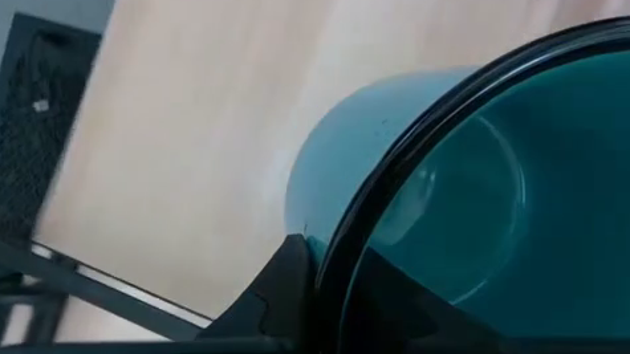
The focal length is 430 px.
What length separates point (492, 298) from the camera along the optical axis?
0.551 ft

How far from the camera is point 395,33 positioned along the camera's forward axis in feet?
0.749

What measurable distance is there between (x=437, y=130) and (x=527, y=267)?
11.4cm

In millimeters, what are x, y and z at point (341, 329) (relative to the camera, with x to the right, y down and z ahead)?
(5, 28, 80)

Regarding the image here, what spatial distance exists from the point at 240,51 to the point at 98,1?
1.270 metres

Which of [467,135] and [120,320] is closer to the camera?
[467,135]

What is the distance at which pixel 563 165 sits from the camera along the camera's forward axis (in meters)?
0.156

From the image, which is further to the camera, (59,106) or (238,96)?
(59,106)

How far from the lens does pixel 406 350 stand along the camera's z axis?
0.184ft

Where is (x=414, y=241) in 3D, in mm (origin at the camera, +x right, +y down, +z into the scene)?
(39, 26, 174)

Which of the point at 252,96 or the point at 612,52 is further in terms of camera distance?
the point at 252,96

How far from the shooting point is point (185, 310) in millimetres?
225

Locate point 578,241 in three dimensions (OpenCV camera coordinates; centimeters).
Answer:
(9.0, 2.2, 15.5)

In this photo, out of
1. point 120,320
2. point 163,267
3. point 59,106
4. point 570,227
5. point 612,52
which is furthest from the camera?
point 59,106

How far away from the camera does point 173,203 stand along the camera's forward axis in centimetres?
22.7

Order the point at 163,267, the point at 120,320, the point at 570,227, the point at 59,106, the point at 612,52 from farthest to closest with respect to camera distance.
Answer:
the point at 59,106 > the point at 120,320 > the point at 163,267 > the point at 570,227 > the point at 612,52

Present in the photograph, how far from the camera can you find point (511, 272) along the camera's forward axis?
0.170 meters

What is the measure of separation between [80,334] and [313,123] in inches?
12.12

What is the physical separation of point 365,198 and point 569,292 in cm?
11.4

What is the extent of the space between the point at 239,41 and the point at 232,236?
104 mm

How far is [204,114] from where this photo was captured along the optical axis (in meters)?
0.228

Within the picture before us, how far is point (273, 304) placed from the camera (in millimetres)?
69

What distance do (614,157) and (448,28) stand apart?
0.115 m
